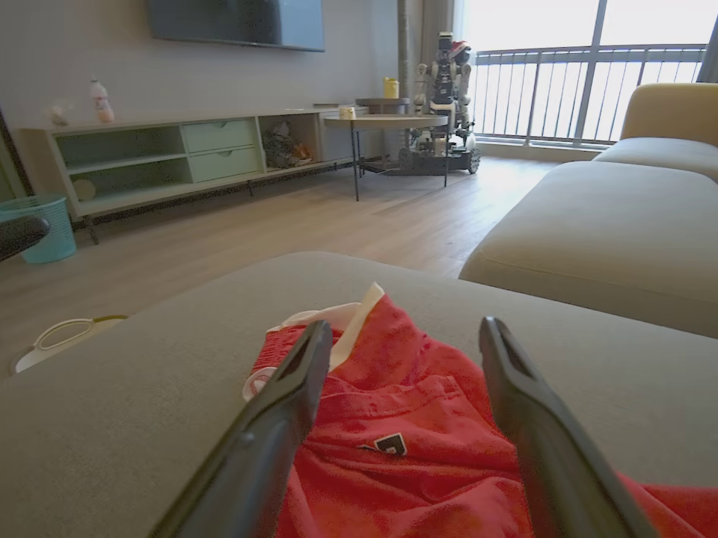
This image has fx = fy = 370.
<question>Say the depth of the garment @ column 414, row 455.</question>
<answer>around 20.7 centimetres</answer>
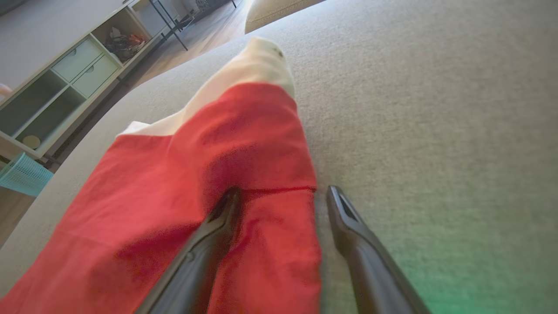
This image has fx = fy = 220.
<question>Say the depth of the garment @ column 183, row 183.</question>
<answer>around 10.0 centimetres</answer>
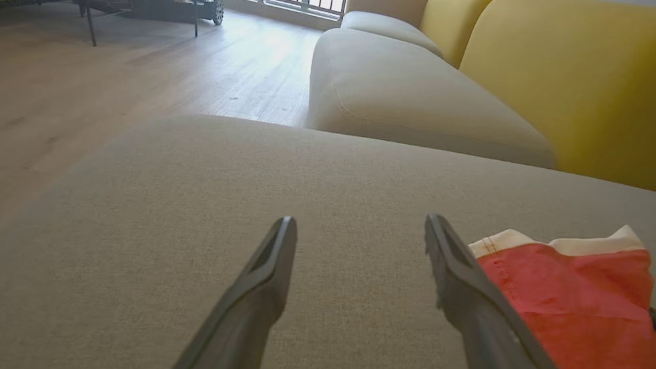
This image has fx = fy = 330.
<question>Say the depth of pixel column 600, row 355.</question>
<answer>around 17.3 centimetres</answer>
